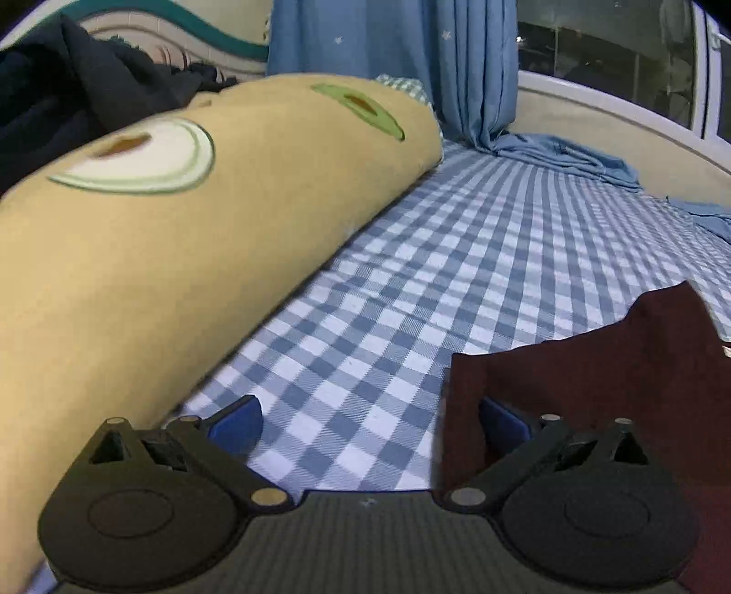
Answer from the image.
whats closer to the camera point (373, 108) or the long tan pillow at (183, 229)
the long tan pillow at (183, 229)
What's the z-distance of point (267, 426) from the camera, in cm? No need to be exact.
approximately 15 centimetres
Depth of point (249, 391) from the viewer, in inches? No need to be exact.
approximately 7 inches
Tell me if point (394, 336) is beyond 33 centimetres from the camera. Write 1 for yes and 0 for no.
0
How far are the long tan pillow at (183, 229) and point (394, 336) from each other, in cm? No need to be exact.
approximately 14 centimetres
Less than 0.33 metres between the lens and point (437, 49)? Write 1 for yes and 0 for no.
0
